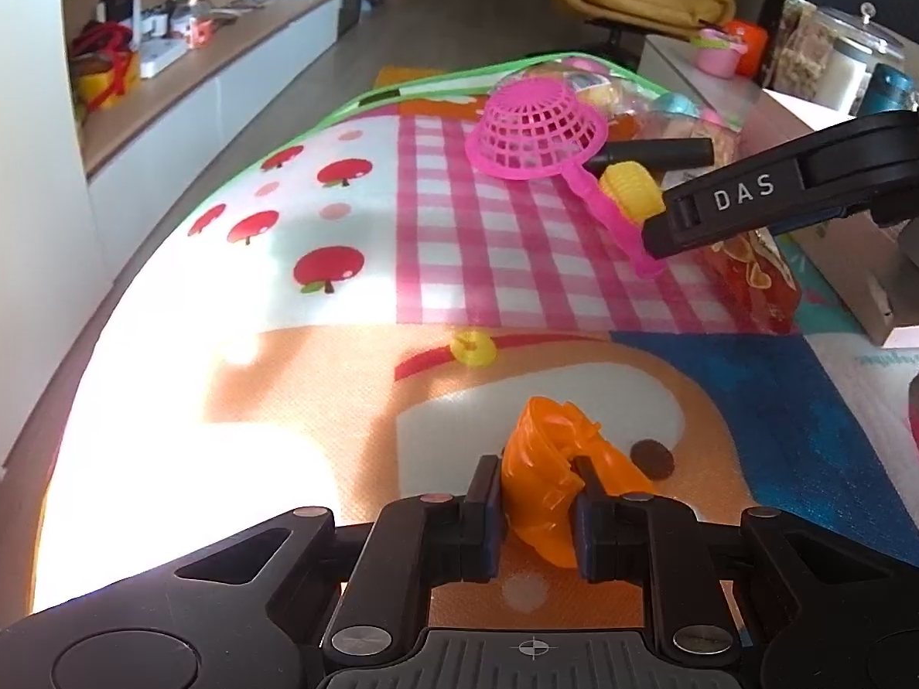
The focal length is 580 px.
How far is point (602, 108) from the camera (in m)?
0.364
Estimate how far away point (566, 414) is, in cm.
13.3
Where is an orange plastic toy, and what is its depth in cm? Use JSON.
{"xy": [540, 483], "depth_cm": 12.2}
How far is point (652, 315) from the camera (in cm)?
25.2
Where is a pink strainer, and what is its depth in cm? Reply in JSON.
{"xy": [536, 131], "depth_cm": 28.8}
